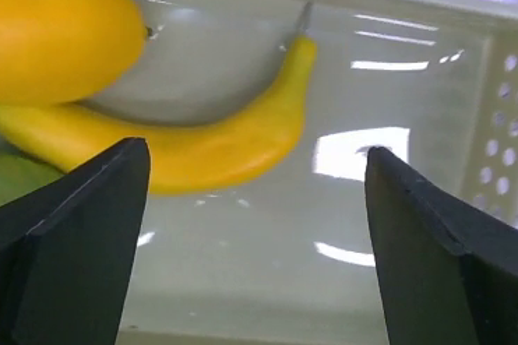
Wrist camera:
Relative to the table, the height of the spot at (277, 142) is 1.4 inches.
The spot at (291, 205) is 0.0 inches above the table.
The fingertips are 5.4 inches off the table.
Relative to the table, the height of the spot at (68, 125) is 1.4 inches.
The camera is 11.0 inches above the table.
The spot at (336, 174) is 0.0 inches above the table.
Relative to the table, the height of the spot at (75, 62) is 2.4 inches.
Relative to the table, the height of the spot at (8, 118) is 1.4 inches.
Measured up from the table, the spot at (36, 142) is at 1.5 inches.
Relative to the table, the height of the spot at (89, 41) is 2.3 inches.
